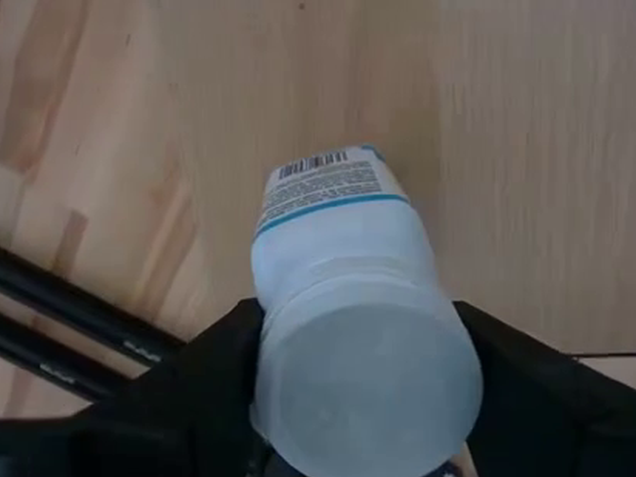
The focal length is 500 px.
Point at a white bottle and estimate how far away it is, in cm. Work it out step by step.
Location: (368, 394)
Edges: (266, 318), (458, 316)
Apparent size = sqrt((458 - 266)^2 + (318 - 316)^2) = 192 px
True size ≈ 3.1 cm
Distance from the camera = focal length * true size / apparent size = 500 * 3.1 / 192 = 8.1 cm
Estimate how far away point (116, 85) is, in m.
0.300
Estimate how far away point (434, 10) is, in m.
0.136
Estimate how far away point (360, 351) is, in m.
0.078
